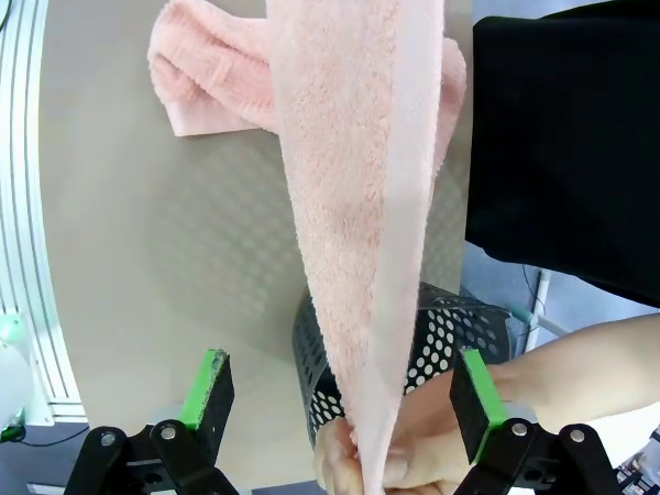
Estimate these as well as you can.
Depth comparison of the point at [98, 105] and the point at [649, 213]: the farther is the point at [98, 105].
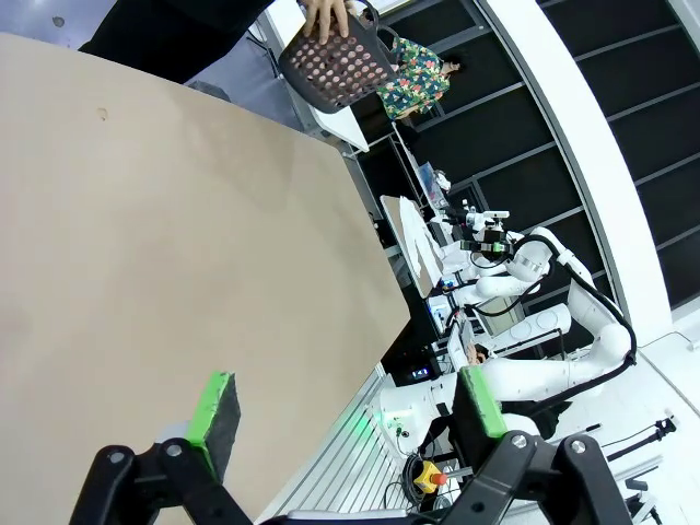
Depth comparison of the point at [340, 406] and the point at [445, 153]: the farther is the point at [445, 153].
